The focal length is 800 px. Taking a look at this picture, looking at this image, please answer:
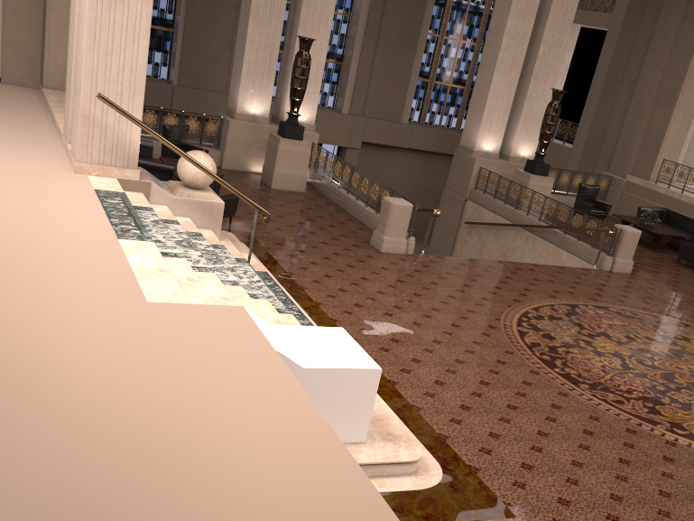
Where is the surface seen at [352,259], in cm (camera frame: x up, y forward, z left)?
(0, 1206, -8)

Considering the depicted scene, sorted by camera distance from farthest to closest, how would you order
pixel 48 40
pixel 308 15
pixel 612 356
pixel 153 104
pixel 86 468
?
pixel 153 104 > pixel 308 15 > pixel 48 40 > pixel 612 356 > pixel 86 468

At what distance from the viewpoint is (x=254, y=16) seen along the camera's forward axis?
1623 cm

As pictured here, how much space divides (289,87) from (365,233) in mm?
4615

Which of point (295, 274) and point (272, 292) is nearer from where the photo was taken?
point (272, 292)

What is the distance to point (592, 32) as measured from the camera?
92.1ft

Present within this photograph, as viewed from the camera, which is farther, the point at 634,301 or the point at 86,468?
the point at 634,301

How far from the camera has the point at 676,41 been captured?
799 inches

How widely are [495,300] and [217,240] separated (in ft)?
13.6

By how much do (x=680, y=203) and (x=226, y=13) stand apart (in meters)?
12.8

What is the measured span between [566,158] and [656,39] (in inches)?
163

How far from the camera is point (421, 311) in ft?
34.0

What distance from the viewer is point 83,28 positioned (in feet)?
30.4

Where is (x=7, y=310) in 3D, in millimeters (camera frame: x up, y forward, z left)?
(-340, 5433, 2311)

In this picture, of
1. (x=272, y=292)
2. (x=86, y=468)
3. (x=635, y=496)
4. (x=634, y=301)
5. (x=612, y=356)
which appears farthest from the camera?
(x=634, y=301)

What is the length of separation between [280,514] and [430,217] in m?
9.61

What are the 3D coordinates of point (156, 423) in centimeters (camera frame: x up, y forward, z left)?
(-90, 436, 106)

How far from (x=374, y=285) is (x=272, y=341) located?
5180 mm

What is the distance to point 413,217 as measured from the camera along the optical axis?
12946 millimetres

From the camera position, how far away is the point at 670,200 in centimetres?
1952

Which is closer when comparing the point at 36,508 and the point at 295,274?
the point at 36,508

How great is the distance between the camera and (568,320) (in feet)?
37.2

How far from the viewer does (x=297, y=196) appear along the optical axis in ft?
51.0
